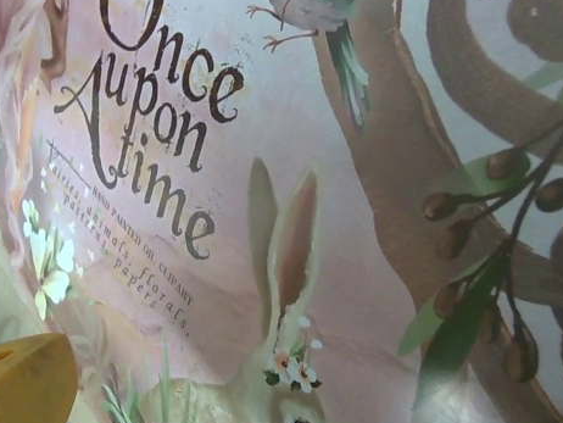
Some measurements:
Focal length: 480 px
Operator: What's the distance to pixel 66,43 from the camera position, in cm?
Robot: 13.0 centimetres.
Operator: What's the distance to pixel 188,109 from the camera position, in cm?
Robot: 9.9 centimetres.
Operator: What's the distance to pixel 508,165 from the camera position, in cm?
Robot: 6.5 centimetres.
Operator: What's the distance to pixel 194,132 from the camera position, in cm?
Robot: 9.8 centimetres.
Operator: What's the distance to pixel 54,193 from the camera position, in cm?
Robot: 14.2 centimetres.
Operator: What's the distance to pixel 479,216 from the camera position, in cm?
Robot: 6.8 centimetres.
